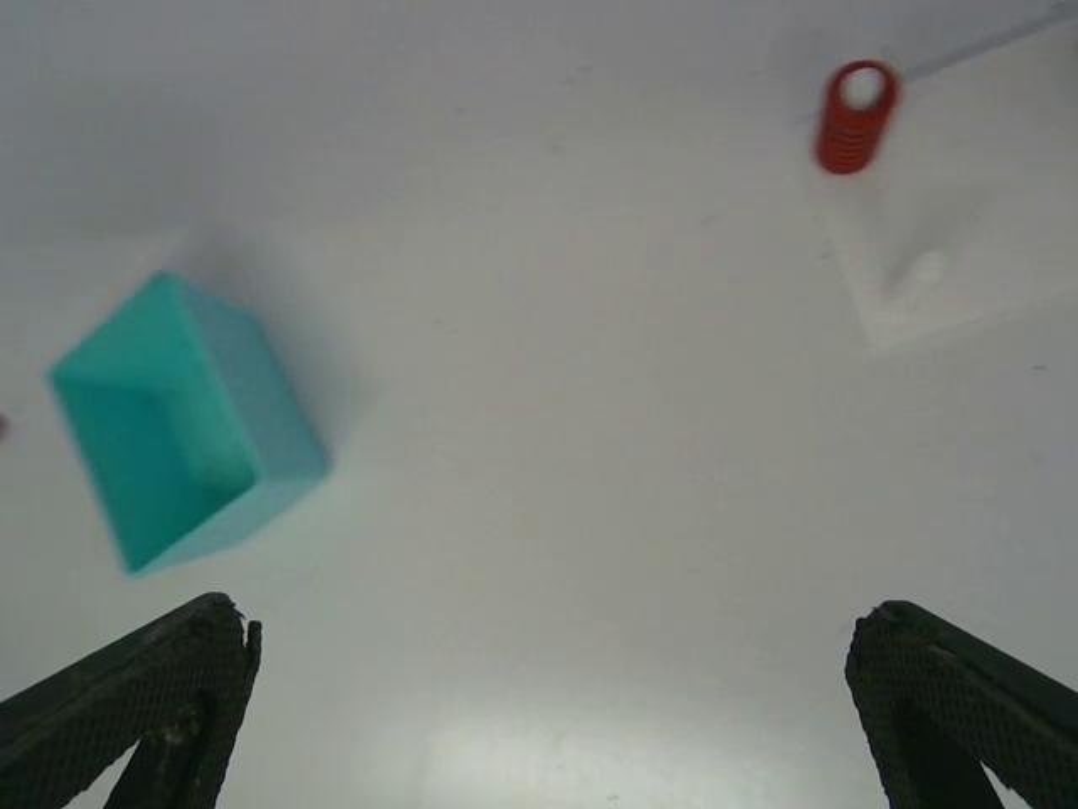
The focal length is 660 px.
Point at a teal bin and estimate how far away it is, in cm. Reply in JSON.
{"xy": [196, 439], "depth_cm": 43.7}
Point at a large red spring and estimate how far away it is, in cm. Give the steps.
Position in the image: (863, 88)
Edge pixels: (823, 111), (886, 123)
Apparent span = sqrt((886 - 823)^2 + (123 - 111)^2) = 64 px
Actual span ≈ 2.6 cm
Distance from the camera = focal length * actual span / apparent span = 660 * 2.6 / 64 = 26.8 cm
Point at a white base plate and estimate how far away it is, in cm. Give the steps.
Position in the image: (971, 181)
Edge pixels: (932, 77), (1019, 308)
Apparent span = sqrt((1019 - 932)^2 + (308 - 77)^2) = 247 px
Actual span ≈ 12.2 cm
Distance from the camera = focal length * actual span / apparent span = 660 * 12.2 / 247 = 32.6 cm
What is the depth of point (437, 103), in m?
0.408
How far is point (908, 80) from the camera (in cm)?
33.1
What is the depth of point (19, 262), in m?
0.504
